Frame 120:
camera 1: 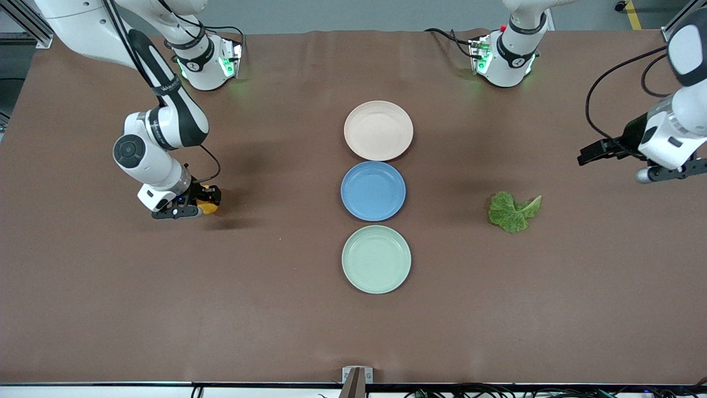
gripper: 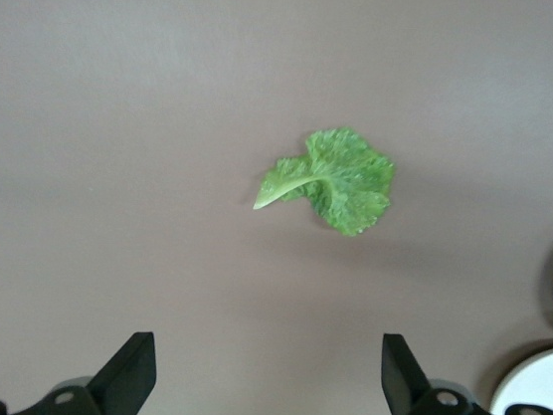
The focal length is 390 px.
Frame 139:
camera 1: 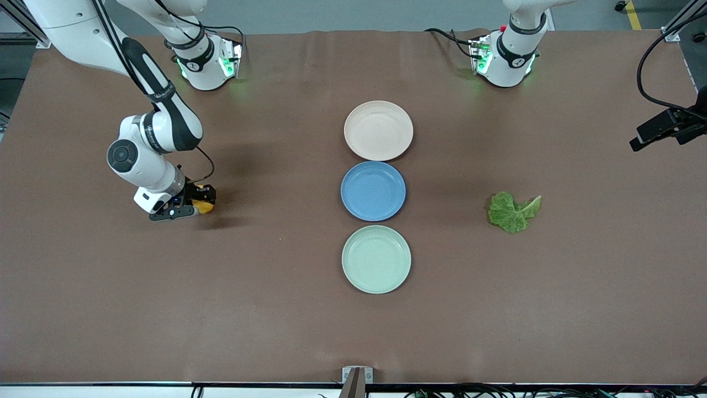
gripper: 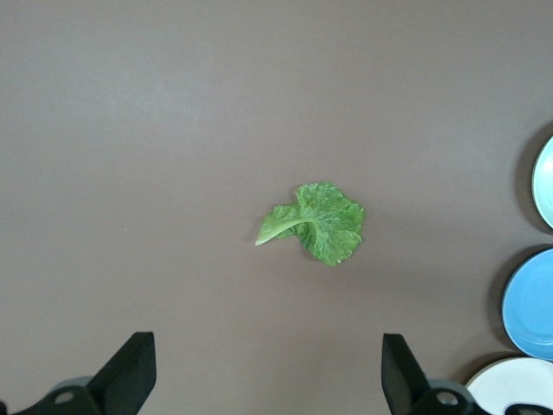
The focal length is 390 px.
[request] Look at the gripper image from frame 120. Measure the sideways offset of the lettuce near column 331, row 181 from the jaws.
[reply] Right: 2.2in
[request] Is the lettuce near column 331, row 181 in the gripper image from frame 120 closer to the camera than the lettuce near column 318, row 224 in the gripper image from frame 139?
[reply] Yes
